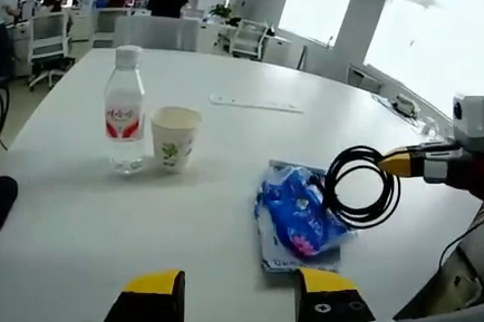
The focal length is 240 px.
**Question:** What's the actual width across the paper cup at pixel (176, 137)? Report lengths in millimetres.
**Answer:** Something like 58 mm.

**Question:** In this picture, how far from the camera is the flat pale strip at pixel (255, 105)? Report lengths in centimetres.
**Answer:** 62.8 cm or so.

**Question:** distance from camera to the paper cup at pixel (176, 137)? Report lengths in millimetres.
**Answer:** 296 mm or so.

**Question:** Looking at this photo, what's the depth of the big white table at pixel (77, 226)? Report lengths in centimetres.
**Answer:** Depth: 22.1 cm.

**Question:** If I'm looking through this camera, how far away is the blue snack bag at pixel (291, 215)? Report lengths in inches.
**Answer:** Roughly 11.7 in from the viewpoint.

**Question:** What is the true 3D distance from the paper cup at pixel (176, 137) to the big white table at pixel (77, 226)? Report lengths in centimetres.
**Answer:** About 17.0 cm.

